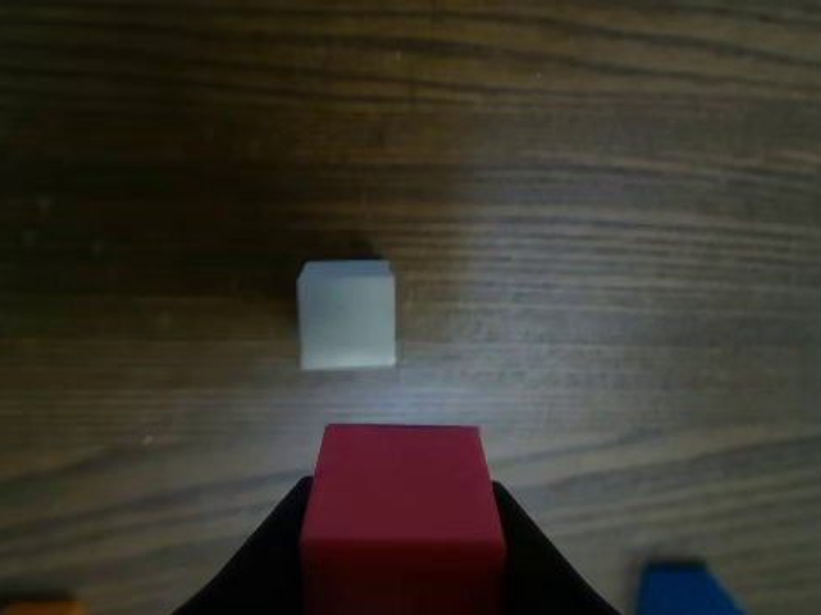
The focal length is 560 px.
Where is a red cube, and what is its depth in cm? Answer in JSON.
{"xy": [402, 537], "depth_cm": 6.9}
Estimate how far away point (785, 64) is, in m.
0.169
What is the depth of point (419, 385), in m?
0.184
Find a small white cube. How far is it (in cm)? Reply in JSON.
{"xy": [346, 287], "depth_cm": 14.7}
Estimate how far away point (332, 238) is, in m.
0.171
